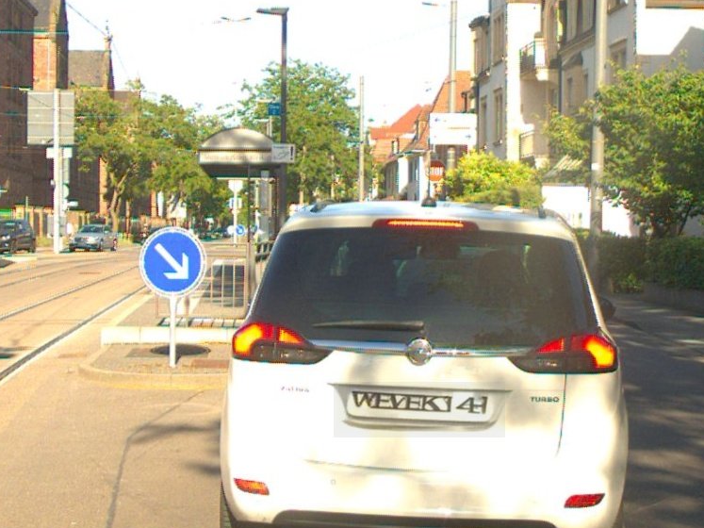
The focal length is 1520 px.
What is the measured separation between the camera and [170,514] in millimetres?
8125

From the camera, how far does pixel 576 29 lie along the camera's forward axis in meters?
61.4

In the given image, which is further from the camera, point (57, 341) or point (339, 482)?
point (57, 341)

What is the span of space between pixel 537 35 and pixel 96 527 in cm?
5767

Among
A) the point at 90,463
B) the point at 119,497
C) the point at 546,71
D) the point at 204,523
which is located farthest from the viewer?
the point at 546,71

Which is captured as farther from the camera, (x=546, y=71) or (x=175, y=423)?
(x=546, y=71)

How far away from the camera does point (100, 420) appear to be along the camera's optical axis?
39.3ft

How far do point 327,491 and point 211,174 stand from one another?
32479mm

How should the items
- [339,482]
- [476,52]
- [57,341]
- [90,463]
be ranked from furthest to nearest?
1. [476,52]
2. [57,341]
3. [90,463]
4. [339,482]

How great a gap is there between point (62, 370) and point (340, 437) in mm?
10114

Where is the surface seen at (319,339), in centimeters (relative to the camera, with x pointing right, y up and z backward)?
(-13, -30, -632)

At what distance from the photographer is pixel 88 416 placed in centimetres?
1223

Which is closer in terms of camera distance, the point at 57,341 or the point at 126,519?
the point at 126,519

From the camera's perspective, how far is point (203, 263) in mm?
15033

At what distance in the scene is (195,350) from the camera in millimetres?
16913

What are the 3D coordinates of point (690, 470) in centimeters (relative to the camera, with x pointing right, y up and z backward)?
(225, -130, -1013)

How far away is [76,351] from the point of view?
1837cm

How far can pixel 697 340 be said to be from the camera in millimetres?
21601

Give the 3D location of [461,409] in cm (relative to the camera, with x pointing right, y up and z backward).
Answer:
(45, -57, -625)

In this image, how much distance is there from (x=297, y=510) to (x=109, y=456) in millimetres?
4069

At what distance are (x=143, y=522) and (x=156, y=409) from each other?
486cm

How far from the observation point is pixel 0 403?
13095mm

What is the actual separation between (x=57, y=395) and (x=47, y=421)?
2278 millimetres
